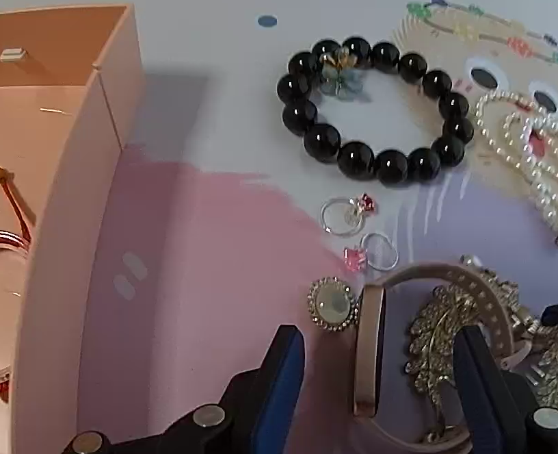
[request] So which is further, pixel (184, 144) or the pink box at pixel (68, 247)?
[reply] Pixel (184, 144)
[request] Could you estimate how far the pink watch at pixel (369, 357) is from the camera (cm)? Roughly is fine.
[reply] 13 cm
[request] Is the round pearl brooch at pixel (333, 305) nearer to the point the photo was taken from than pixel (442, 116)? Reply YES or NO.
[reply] YES
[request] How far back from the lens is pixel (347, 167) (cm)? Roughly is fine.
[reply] 17 cm
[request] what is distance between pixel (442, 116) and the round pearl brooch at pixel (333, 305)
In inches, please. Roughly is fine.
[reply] 4 in
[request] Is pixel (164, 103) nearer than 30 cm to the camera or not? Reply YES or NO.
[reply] YES
